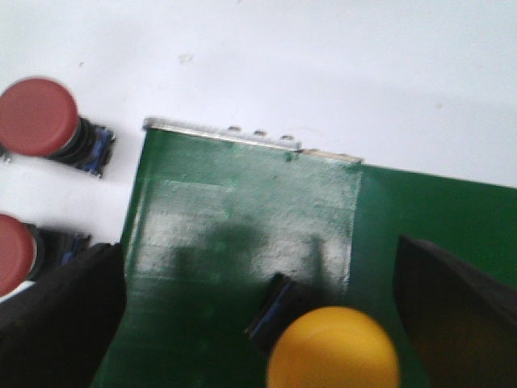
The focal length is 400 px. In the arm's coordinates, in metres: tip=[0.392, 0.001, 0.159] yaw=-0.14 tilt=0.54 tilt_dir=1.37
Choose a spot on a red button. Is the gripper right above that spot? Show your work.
Red button: at (38, 109)
Where the gripper would land: (247, 275)
Gap right in the image: about -0.101 m
Gap up in the image: about 0.075 m
Image right, in the arm's axes = (cos(yaw), sin(yaw)) = (cos(-0.14), sin(-0.14)) = (0.990, -0.140)
Image up, in the arm's axes = (-sin(yaw), cos(yaw)) = (0.140, 0.990)
Move = gap right * image right + gap up * image up = -0.101 * (0.990, -0.140) + 0.075 * (0.140, 0.990) = (-0.089, 0.088) m
New position = tip + move = (0.392, 0.001) + (-0.089, 0.088) = (0.303, 0.089) m
Distance to move = sqrt((-0.089)^2 + 0.088^2) = 0.125 m
Lined up (within 0.02 m)? 0.125 >= 0.02, so no
